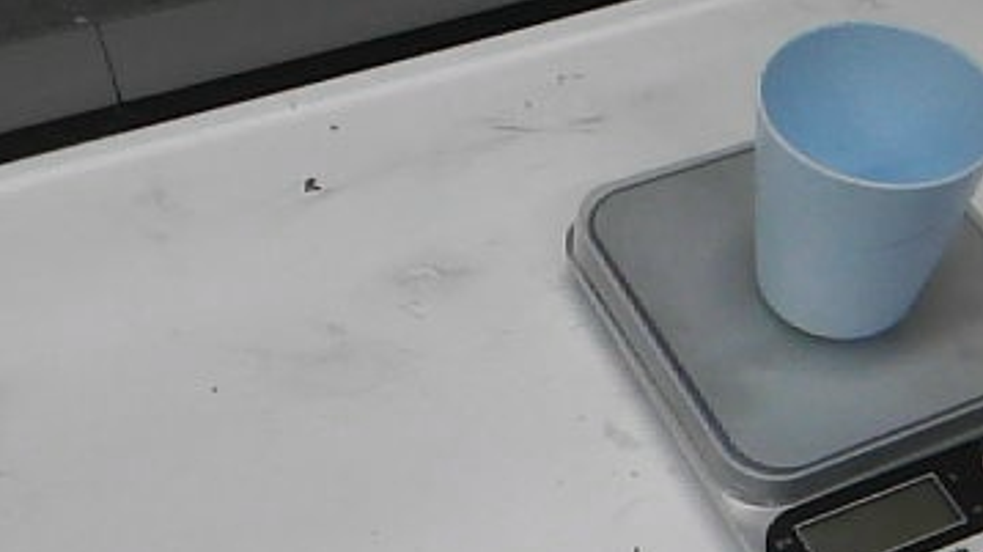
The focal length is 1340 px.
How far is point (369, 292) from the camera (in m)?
0.51
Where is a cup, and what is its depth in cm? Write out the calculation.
Position in the image: (874, 116)
Opposite edges: (878, 26), (878, 333)
Apparent size = 333 - 26 = 307 px
True size ~ 9.9 cm
Depth = focal length * true size / apparent size = 1340 * 9.9 / 307 = 43.2 cm
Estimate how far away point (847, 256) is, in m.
0.42
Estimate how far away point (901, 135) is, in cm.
44.9
